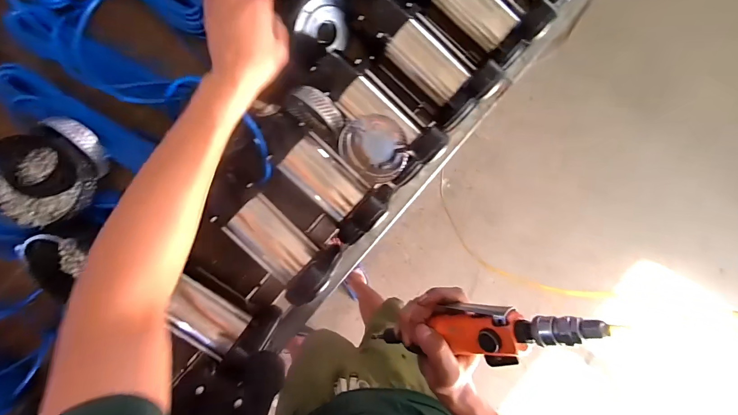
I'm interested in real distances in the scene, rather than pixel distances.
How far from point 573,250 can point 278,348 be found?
153.5cm

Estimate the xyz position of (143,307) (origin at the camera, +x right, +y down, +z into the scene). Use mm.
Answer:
(-194, 86, 290)

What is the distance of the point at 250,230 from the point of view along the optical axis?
53.3cm

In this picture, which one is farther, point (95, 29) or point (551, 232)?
point (551, 232)

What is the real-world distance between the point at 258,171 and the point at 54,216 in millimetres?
299

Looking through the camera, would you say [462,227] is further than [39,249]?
Yes

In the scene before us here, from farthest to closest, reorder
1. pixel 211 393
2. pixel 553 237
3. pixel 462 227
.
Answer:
pixel 553 237 → pixel 462 227 → pixel 211 393

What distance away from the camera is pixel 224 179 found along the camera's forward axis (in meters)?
0.562

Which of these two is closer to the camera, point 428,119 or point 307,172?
point 307,172

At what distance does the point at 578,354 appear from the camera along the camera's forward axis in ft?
5.713

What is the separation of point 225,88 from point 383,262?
48.10 inches

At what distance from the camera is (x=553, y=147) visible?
62.59 inches

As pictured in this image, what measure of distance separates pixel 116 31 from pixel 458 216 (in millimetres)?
1264

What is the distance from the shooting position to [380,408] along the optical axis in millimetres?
510

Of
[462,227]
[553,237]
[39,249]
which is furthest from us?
[553,237]

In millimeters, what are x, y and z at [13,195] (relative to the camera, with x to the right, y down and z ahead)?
(-521, -18, 494)

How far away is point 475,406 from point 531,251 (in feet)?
4.066

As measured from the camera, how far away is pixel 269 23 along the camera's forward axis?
0.388m

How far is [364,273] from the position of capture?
1.494m

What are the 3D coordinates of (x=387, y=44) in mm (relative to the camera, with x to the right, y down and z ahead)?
(30, -263, 544)

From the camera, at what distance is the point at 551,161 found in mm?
1597

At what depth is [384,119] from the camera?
0.538 metres

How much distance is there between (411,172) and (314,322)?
3.621ft
